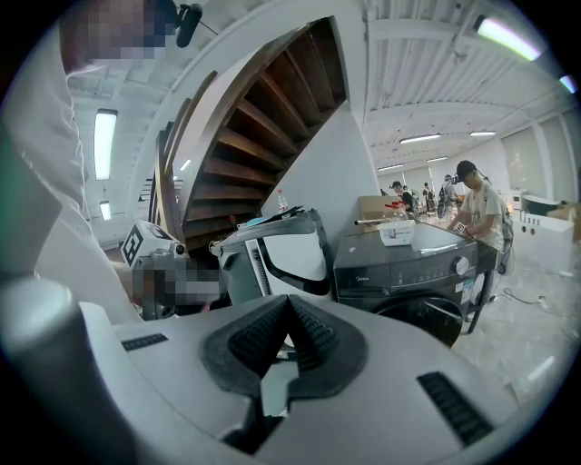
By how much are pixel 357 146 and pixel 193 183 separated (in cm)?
196.6

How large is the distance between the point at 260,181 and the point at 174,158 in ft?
3.275

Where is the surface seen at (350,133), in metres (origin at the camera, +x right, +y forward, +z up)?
(0.825, 1.572, 1.313)

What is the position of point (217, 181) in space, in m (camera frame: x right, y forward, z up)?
(-0.746, 1.250, 0.488)

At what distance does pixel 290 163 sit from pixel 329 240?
1267 mm

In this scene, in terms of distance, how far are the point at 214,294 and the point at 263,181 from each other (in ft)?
5.810

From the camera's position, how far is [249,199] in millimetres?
1818

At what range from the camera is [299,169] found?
1.879 m

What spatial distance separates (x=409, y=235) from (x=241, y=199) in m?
1.722

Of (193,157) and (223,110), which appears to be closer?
(223,110)

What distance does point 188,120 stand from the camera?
818 mm

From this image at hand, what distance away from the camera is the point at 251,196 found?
5.969 feet

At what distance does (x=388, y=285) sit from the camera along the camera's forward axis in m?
0.414

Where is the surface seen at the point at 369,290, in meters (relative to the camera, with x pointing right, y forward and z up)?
(0.299, 0.450, -0.231)

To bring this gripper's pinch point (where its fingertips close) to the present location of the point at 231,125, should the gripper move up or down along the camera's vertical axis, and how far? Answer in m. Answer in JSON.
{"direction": "up", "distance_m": 0.912}

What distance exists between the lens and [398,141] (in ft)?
9.360

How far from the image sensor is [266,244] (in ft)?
2.377

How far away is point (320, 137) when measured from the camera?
1.690 metres

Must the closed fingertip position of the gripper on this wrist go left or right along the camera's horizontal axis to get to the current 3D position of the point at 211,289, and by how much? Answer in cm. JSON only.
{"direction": "left", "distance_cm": 9.7}

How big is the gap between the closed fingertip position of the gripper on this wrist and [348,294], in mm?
502

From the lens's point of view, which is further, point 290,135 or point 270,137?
point 290,135

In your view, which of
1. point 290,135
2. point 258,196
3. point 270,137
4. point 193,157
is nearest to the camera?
point 193,157

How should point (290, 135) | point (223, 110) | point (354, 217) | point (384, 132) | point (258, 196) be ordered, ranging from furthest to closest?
point (384, 132) > point (258, 196) > point (354, 217) > point (290, 135) > point (223, 110)

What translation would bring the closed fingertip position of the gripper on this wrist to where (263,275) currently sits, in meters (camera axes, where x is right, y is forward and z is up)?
(-0.146, 0.631, -0.208)

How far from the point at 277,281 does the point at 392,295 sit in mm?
555

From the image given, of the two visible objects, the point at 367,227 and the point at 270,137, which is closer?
the point at 367,227

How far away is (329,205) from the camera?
6.107 ft
